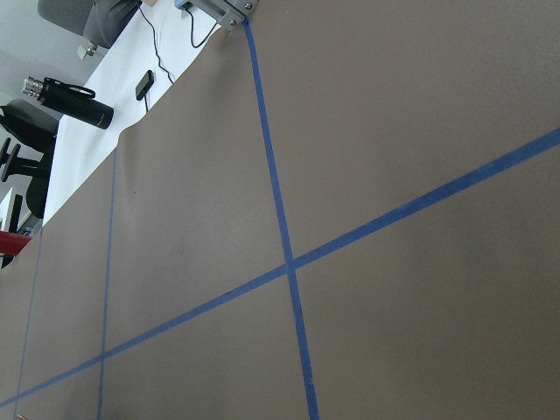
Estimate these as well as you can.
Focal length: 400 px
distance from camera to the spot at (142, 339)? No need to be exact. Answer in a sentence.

The depth of the spot at (142, 339) is 548 mm.

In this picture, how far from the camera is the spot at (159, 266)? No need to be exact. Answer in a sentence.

The camera is separated from the spot at (159, 266) by 564 mm.

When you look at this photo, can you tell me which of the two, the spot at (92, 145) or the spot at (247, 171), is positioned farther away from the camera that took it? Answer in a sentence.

Of the spot at (92, 145) and the spot at (247, 171), the more remote from the camera is the spot at (92, 145).

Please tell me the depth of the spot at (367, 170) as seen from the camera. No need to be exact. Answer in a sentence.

The scene depth at the spot at (367, 170) is 352 mm.

